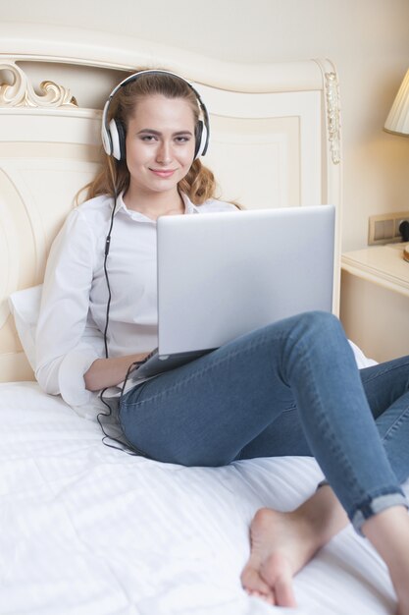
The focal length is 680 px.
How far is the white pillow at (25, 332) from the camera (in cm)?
146.1
